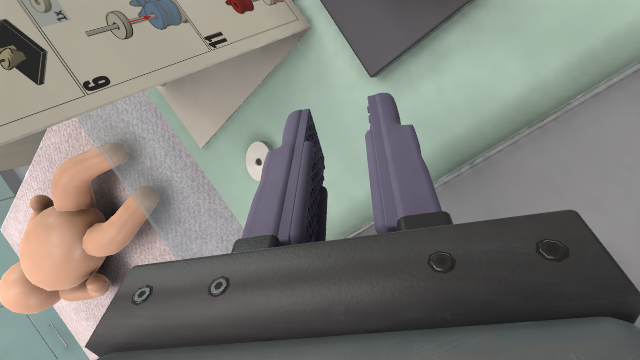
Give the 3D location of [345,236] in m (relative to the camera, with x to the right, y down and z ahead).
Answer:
(0.026, 0.057, 0.336)

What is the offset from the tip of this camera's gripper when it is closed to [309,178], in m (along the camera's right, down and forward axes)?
(-0.014, 0.022, -0.042)

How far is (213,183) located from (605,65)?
37.7 cm

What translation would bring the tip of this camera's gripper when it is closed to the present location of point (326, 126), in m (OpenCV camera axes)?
(-0.005, -0.029, 0.171)

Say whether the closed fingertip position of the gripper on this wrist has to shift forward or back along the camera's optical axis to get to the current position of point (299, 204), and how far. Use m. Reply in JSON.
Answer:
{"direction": "back", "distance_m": 0.054}

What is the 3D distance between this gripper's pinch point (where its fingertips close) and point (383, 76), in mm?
156

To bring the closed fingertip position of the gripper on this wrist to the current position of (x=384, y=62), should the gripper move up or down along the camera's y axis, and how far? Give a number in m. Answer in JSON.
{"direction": "up", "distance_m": 0.071}

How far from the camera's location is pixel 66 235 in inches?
20.23

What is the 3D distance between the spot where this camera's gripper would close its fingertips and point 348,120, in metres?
0.164

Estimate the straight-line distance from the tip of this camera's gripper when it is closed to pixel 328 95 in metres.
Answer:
0.171

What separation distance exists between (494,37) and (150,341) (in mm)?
278

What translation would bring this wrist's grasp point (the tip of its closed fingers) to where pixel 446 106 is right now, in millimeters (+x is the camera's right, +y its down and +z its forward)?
(92, -37, 121)

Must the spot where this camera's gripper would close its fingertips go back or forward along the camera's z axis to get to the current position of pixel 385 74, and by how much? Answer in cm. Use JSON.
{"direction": "forward", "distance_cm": 13.4}

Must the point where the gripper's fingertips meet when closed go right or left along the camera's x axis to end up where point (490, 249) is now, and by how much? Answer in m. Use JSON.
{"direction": "right", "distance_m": 0.019}

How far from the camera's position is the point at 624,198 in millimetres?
237

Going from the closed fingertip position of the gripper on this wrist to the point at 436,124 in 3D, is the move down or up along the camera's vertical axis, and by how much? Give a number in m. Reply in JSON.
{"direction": "up", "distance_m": 0.023}

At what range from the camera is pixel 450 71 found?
0.866ft

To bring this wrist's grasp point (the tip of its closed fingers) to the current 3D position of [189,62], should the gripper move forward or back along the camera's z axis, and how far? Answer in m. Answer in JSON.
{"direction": "forward", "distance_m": 0.088}

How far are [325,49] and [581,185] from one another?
229 millimetres

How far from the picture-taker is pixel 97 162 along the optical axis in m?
0.481
